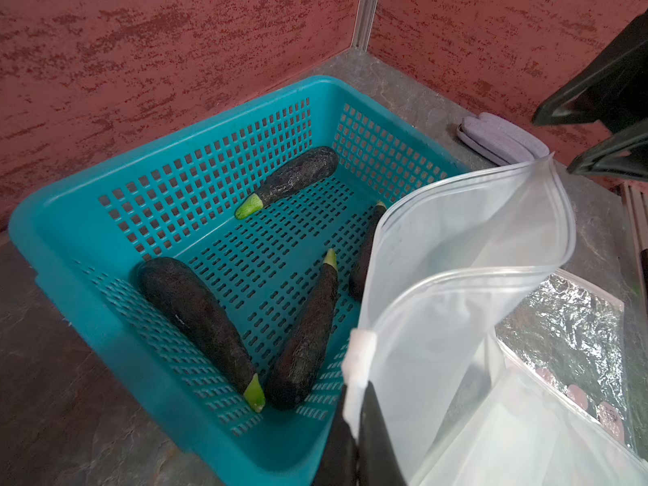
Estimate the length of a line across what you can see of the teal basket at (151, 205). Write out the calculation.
Physical size ≈ 37.0 cm
Opposite edges: (131, 392), (343, 82)
Size in the image = √((343 - 131)² + (392 - 82)²) = 376 px
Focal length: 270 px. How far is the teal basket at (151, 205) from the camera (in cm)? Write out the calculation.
Depth = focal length × physical size / size in the image = 270 × 37.0 / 376 = 26.6 cm
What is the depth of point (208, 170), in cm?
28.5
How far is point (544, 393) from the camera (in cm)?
31.5
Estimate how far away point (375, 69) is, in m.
0.650
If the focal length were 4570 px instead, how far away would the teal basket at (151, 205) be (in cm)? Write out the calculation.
Depth = focal length × physical size / size in the image = 4570 × 37.0 / 376 = 449.7 cm
